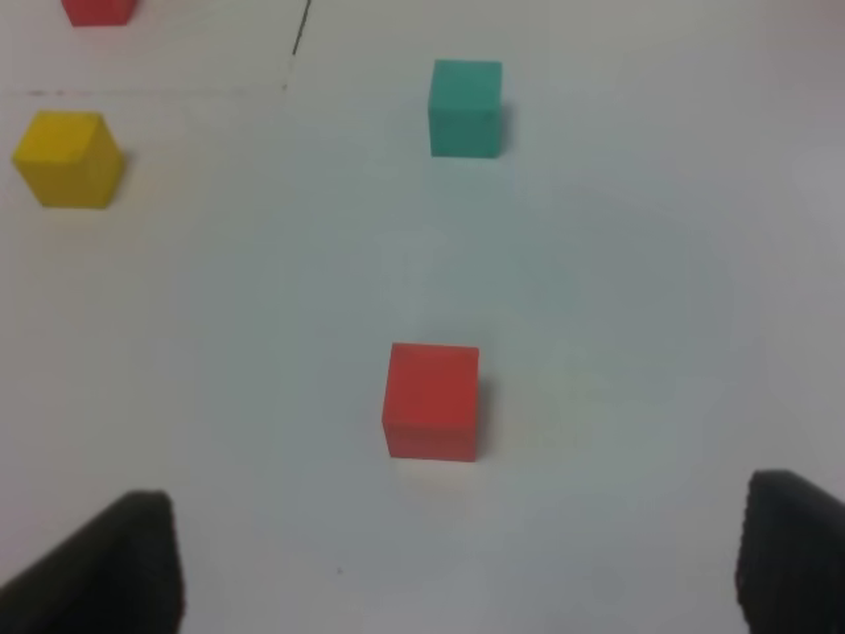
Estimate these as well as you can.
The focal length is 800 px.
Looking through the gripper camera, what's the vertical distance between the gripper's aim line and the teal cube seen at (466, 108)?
Up: 0.3 in.
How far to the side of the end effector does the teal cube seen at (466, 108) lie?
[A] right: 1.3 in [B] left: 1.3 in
A
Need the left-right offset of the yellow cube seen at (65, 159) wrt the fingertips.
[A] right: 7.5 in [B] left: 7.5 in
B
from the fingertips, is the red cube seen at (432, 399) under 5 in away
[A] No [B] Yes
A
